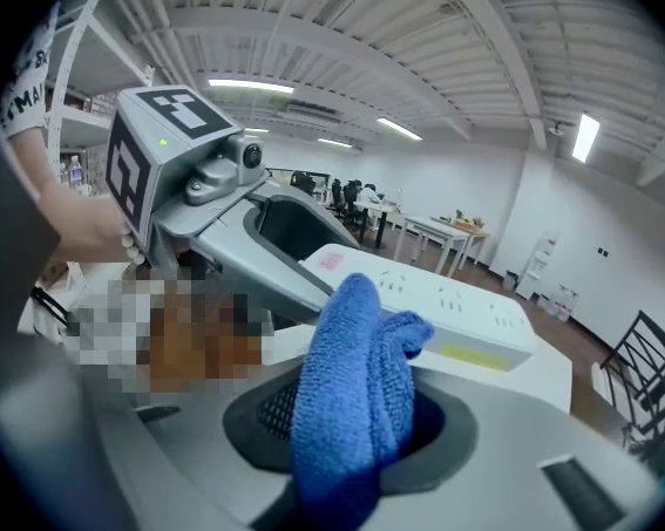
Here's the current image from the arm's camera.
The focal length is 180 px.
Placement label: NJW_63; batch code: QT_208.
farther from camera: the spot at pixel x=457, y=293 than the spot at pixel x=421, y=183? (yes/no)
no
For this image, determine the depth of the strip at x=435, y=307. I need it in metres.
I'd estimate 0.09 m.
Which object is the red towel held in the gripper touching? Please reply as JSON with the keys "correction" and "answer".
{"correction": "The towel held in the gripper is blue, not red.", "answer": "It is touching the gripper that holds it."}
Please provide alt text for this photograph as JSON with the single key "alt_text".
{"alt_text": "Wide-angle view of a grey gripper device in a bright room with tables and chairs in the background."}
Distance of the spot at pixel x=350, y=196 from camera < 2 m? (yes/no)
no
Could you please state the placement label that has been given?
The placement label is NJW_63.
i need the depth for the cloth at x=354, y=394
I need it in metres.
Maybe 0.05 m.
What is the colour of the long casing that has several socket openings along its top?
Mostly white
